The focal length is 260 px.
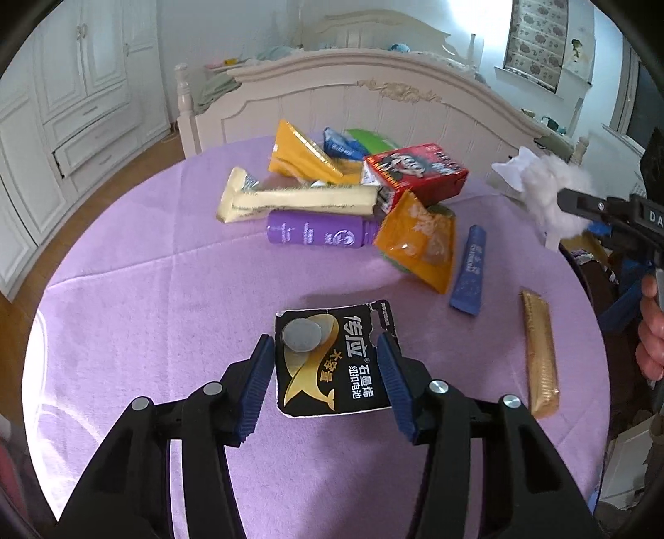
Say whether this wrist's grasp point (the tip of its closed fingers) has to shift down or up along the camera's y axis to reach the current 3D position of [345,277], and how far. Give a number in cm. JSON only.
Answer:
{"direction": "up", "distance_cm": 3.5}

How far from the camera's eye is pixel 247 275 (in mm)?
169

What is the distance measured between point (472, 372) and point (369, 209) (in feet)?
0.401

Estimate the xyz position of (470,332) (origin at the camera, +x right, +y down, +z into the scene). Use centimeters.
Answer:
(9.5, 3.7, 14.7)

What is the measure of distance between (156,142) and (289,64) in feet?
6.223

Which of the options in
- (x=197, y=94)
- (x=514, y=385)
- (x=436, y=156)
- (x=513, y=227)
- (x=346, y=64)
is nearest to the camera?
(x=514, y=385)

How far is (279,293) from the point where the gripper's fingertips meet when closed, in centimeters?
4.9

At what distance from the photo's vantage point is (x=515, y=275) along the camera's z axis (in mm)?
179

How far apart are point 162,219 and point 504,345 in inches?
11.87

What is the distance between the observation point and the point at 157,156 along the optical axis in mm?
1548

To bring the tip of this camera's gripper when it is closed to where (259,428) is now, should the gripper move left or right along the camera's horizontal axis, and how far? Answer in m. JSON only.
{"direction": "left", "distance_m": 0.033}

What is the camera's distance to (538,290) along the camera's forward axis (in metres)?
0.168

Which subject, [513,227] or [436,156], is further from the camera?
[513,227]

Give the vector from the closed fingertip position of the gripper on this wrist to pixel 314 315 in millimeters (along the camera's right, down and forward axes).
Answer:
(-6, -15, 3)

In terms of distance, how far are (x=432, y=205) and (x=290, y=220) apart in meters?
0.120

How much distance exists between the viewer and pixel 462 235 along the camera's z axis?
0.679ft

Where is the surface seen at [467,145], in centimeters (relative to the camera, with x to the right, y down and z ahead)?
(58.1, -53.9, 83.5)

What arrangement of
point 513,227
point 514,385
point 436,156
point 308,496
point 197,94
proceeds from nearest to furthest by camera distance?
1. point 308,496
2. point 514,385
3. point 436,156
4. point 513,227
5. point 197,94

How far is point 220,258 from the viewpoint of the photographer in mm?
177

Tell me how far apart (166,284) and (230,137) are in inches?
42.94

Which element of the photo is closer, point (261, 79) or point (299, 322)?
point (299, 322)

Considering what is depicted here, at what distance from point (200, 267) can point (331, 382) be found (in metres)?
0.125

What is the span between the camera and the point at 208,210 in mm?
212

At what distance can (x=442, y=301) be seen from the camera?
0.162m

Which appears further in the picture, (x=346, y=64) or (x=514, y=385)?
(x=346, y=64)

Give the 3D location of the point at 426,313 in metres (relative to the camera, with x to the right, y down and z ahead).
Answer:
(0.065, 0.023, 0.156)

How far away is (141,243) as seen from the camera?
0.182 metres
